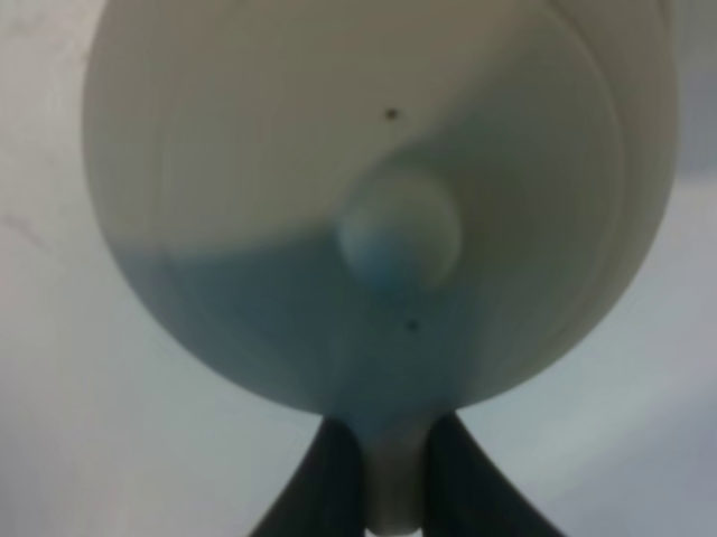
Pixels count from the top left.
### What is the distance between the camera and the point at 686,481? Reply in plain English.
The z-distance from the camera to the point at 686,481 is 9.3 inches.

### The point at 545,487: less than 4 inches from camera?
no

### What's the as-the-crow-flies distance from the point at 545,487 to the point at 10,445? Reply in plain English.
Taking depth into account, the point at 545,487 and the point at 10,445 are 6.9 inches apart.

